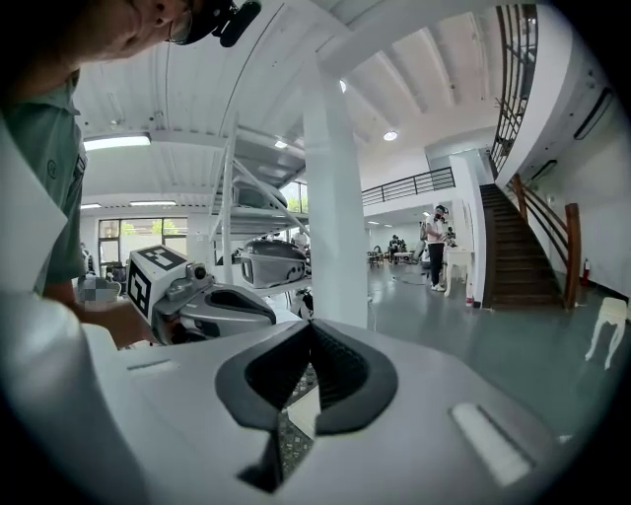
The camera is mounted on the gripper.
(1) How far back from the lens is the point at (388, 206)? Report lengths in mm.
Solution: 5970
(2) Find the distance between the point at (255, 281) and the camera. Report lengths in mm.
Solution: 771
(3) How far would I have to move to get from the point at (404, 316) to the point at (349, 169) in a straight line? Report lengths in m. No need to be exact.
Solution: 1.87
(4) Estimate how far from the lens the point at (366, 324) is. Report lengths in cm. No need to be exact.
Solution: 85
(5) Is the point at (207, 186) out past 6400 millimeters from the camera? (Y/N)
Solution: N
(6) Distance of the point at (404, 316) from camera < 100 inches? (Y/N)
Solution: Y
